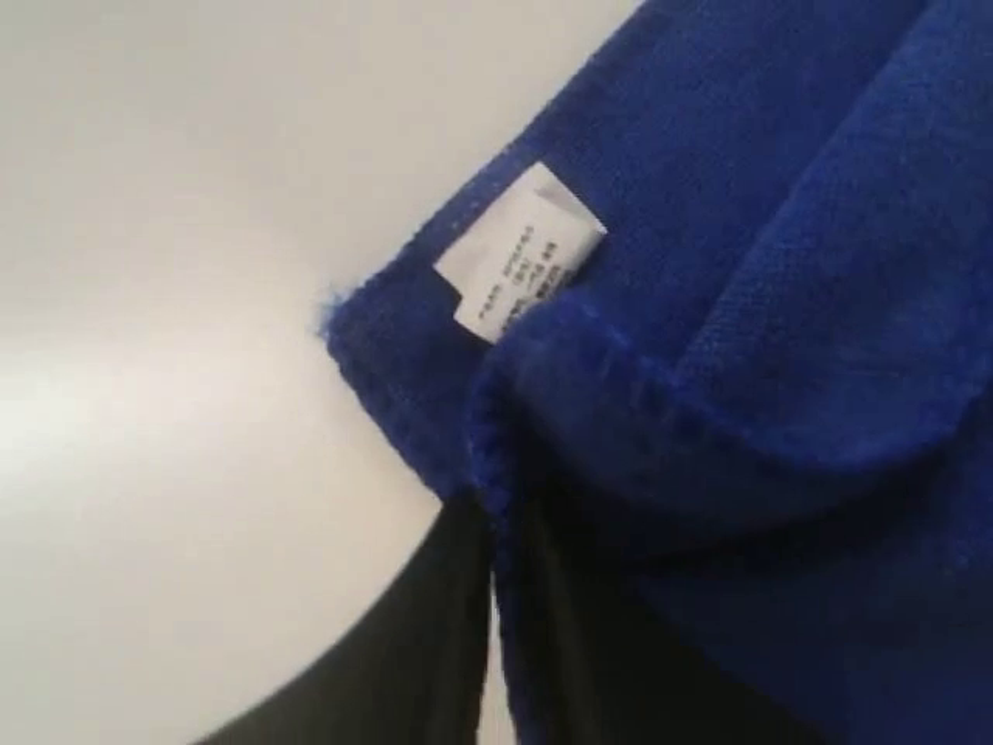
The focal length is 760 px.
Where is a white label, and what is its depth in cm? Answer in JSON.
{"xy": [522, 256], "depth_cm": 13.0}
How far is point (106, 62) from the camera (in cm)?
16.2
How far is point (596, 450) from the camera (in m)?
0.120
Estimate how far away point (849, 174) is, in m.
0.118
